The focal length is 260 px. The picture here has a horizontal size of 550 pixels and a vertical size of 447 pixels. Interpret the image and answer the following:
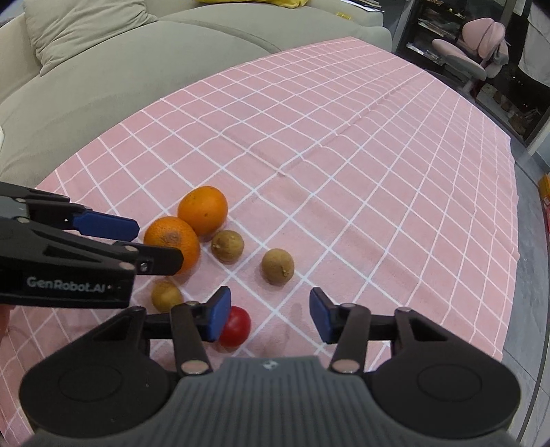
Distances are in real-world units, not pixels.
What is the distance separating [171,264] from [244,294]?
0.235 feet

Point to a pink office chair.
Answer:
[478, 45]

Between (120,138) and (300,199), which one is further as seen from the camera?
(120,138)

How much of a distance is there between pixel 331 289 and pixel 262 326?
0.216 ft

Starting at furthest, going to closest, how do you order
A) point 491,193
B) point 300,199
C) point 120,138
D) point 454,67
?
point 454,67 → point 491,193 → point 120,138 → point 300,199

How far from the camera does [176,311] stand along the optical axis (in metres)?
0.093

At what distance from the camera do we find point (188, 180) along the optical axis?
0.251 m

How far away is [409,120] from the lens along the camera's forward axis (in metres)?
0.373

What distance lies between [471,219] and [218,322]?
0.340 m

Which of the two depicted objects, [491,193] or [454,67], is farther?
[454,67]

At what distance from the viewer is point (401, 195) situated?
10.78 inches

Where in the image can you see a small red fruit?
(237,327)

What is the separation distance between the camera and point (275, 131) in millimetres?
302

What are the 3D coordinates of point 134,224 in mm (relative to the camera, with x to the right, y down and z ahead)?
(-107, -6, 180)

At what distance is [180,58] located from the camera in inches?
16.39

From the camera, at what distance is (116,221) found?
0.165 metres

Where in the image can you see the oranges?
[172, 241]

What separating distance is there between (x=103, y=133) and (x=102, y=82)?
0.189m

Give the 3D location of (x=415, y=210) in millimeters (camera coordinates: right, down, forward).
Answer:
(165, -24, 265)

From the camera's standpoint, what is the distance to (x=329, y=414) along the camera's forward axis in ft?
0.124
